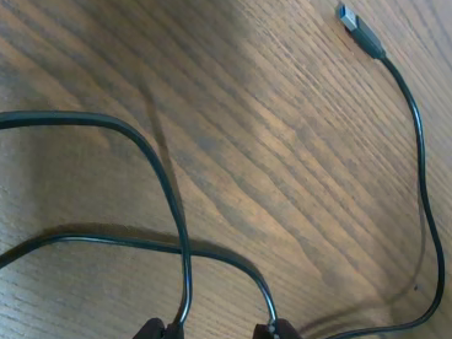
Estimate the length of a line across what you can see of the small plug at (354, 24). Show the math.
Actual size ~ 4.7 cm
Endpoints: (338, 4), (382, 58)
Apparent size = sqrt((382 - 338)**2 + (58 - 4)**2) = 70 px
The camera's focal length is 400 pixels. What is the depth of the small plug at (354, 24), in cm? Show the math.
Depth = focal length * actual size / apparent size = 400 * 4.7 / 70 = 26.9 cm
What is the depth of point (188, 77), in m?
0.205
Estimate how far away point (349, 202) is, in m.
0.269
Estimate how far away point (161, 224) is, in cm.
20.5
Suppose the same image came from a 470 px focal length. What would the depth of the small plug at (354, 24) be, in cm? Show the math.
Depth = focal length * actual size / apparent size = 470 * 4.7 / 70 = 31.6 cm
